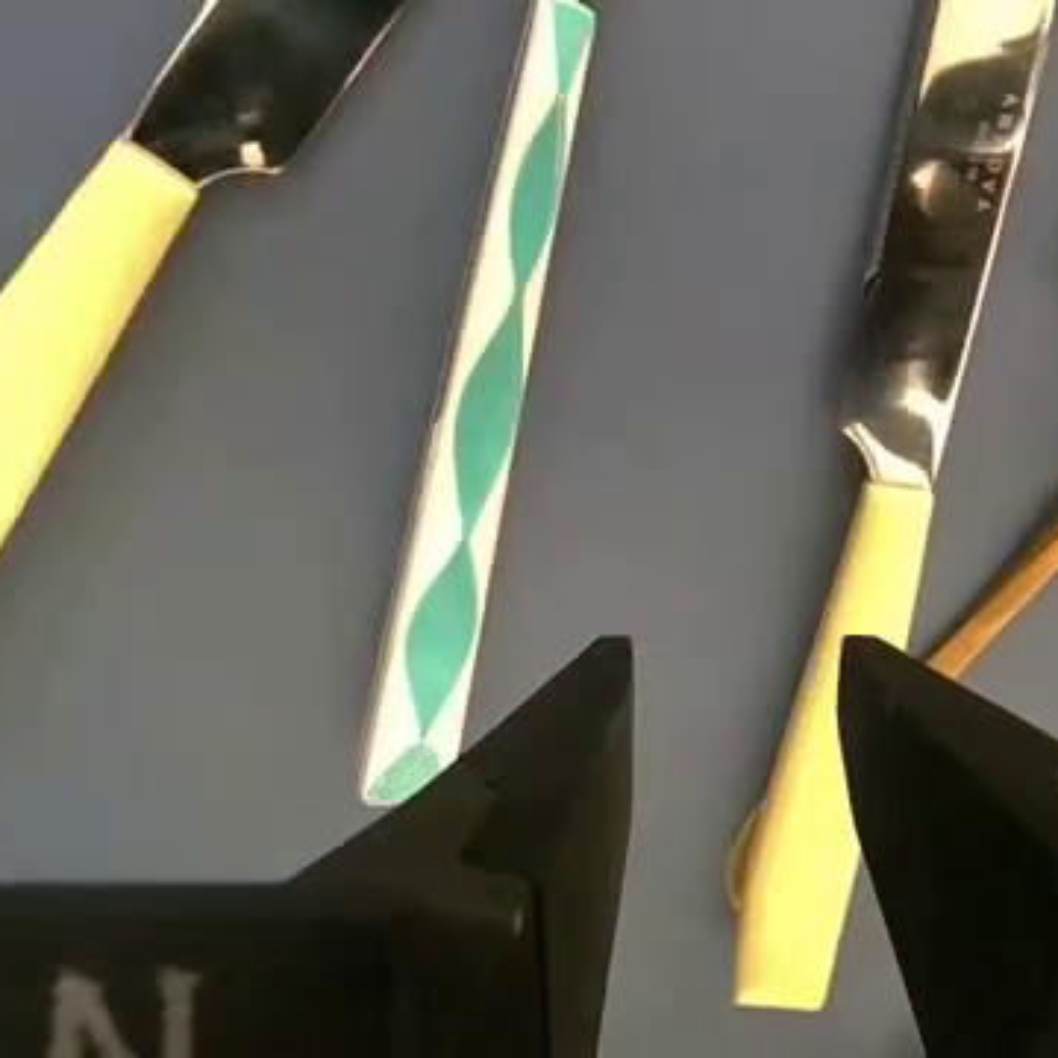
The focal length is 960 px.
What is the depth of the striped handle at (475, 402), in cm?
12.2
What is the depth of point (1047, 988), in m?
0.064
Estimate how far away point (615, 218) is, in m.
0.120
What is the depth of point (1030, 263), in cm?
12.6
